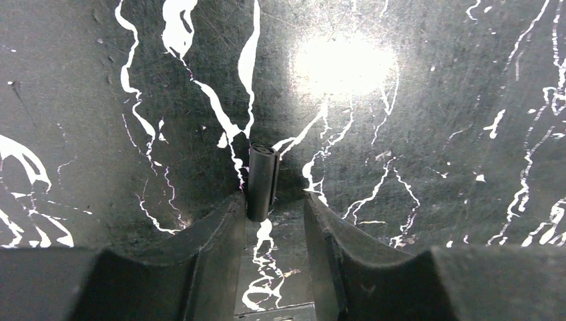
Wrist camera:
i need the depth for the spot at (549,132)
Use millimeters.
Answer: around 158 millimeters
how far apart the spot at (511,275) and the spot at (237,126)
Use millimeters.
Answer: around 111 millimeters
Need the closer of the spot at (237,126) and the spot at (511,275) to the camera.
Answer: the spot at (511,275)
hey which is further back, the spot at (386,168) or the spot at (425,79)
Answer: the spot at (386,168)
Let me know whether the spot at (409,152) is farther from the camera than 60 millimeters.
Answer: yes
